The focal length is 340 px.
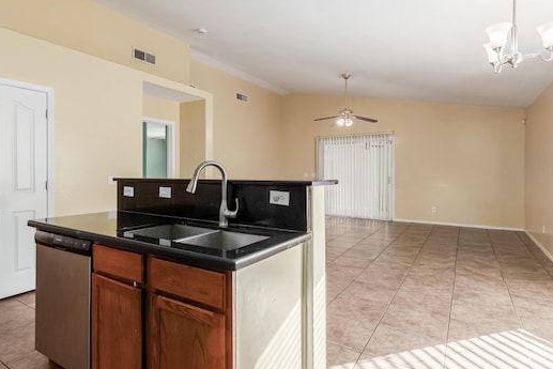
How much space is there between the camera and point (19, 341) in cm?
230

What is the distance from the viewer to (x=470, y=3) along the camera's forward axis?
9.23 feet

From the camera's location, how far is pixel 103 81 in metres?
3.88

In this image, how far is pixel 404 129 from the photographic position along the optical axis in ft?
26.2

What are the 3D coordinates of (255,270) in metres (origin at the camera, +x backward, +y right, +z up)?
(-1.40, -0.09, -0.35)

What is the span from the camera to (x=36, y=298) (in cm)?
199

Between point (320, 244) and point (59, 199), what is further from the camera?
point (59, 199)

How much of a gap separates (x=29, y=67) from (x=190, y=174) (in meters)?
3.11

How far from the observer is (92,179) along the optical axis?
3.82 m

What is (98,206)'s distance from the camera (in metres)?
3.91

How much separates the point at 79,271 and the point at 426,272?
3.84 meters

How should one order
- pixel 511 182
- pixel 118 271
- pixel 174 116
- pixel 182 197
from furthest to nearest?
pixel 511 182, pixel 174 116, pixel 182 197, pixel 118 271

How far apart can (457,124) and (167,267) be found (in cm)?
756

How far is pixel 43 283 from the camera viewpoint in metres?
1.94

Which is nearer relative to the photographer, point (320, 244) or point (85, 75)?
point (320, 244)

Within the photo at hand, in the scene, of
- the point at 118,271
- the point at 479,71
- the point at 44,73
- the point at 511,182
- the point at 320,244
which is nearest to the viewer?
the point at 118,271

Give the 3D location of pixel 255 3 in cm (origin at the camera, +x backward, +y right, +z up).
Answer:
(-349, -23, 193)

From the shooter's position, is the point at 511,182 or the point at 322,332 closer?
the point at 322,332

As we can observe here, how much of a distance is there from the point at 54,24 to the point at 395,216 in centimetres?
752

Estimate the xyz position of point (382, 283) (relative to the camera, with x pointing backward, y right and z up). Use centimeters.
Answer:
(-380, 114, -108)

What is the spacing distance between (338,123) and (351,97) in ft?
6.25

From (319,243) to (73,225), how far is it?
1.44 meters

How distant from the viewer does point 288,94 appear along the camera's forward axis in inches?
369
